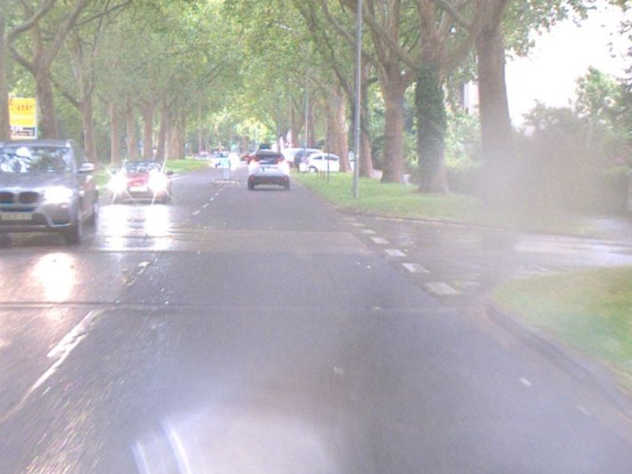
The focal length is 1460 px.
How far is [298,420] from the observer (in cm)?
837

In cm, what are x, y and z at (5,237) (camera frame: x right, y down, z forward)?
(-507, 2, 2382)

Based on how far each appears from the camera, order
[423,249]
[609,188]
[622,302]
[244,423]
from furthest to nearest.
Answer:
1. [609,188]
2. [423,249]
3. [622,302]
4. [244,423]

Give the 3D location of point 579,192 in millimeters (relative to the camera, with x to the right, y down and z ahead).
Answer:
(8697, -1399, 48296)

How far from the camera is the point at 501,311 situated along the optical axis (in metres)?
13.7

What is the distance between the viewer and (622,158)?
4500 cm

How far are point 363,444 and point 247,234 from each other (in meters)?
18.3

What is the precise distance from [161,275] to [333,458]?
1040 cm

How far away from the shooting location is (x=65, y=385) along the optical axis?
9.45 meters

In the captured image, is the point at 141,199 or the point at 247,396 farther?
the point at 141,199

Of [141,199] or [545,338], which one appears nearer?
[545,338]

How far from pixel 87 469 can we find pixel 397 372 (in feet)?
11.8

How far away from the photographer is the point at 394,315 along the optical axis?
1385 centimetres

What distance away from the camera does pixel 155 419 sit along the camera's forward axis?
830 cm

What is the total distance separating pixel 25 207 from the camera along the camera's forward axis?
933 inches

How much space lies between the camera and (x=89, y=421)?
321 inches

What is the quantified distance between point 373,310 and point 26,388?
5.32 meters

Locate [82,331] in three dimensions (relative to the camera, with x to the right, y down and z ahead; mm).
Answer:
(-1923, 745, 12070)

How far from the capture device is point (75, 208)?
24027 mm

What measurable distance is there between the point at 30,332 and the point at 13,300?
2541 millimetres

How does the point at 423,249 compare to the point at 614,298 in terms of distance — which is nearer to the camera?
the point at 614,298

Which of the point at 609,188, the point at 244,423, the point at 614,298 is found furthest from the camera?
the point at 609,188

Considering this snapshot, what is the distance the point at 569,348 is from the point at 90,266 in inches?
359
